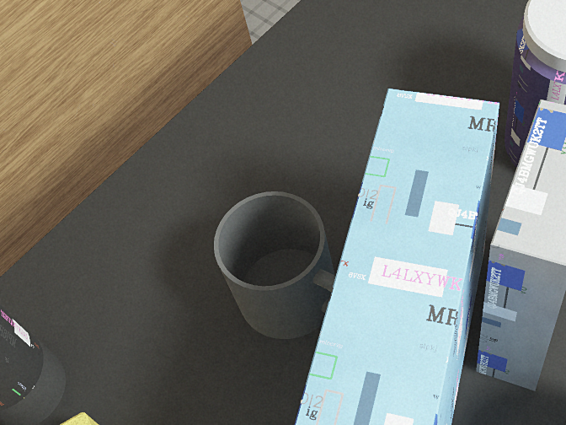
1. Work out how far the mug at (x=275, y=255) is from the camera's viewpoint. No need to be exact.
62 cm
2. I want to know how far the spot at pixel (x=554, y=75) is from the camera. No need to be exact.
52 cm
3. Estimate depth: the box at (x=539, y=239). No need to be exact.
40 cm
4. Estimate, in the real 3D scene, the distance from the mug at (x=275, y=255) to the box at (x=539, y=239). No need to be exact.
25 cm
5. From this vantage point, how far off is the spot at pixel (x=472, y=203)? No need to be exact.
42 cm
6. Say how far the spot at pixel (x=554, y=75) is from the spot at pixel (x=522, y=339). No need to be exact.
16 cm
